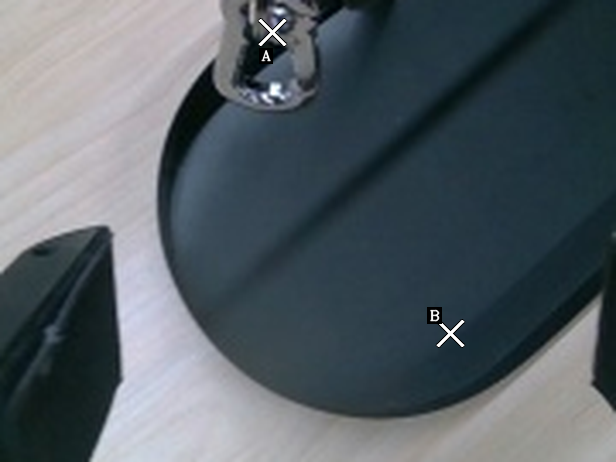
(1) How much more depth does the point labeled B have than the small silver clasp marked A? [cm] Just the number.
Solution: 13.8
